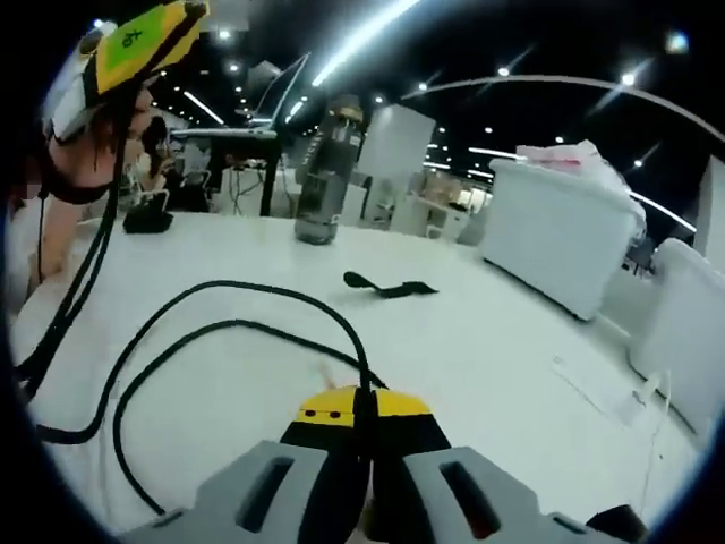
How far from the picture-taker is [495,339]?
9.26 inches

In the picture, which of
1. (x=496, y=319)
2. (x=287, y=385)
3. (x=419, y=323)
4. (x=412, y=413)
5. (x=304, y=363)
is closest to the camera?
(x=412, y=413)

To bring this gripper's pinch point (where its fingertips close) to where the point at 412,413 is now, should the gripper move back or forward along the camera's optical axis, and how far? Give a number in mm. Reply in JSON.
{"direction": "back", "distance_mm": 49}

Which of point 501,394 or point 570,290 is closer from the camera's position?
point 501,394

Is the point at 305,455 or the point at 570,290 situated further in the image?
the point at 570,290

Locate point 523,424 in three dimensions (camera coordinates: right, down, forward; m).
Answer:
(0.112, 0.113, 0.125)

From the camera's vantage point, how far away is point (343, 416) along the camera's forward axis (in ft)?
0.248

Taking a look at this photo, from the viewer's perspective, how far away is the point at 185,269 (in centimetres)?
19.8

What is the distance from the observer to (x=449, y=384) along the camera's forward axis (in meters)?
0.159

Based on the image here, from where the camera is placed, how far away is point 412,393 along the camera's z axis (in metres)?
0.145

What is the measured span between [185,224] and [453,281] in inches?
18.50

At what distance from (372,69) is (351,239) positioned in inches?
169.85

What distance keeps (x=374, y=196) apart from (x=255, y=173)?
10.414 feet

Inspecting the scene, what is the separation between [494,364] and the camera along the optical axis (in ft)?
0.632

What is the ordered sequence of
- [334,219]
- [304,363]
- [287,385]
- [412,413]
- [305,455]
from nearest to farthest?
1. [305,455]
2. [412,413]
3. [287,385]
4. [304,363]
5. [334,219]

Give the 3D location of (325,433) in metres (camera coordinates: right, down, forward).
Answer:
(-0.015, 0.052, 0.064)

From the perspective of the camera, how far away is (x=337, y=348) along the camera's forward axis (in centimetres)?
17.0

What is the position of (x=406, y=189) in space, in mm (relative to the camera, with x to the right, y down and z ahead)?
(571, -1437, 3943)

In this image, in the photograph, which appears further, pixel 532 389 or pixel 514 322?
pixel 514 322

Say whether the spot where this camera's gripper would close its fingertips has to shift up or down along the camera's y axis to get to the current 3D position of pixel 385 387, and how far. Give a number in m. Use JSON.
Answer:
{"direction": "down", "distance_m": 0.020}

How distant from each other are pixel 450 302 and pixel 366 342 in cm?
15.7

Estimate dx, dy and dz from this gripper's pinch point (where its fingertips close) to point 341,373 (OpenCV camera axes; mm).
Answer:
(-32, 11, 20)

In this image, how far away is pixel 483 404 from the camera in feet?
0.473

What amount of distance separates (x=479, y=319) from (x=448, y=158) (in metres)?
5.359

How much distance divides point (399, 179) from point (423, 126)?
134.1 cm

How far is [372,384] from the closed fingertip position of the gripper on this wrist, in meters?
0.027

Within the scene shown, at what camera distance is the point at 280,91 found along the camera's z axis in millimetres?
483
